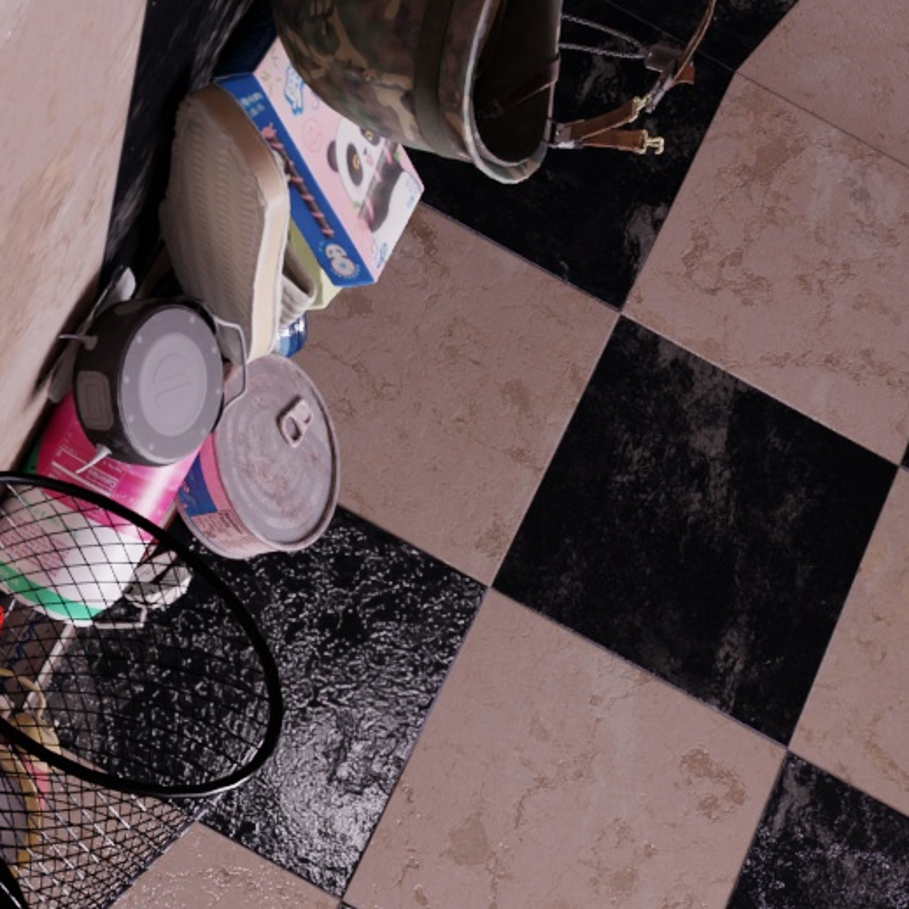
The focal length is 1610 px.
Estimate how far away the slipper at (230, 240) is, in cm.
89.7
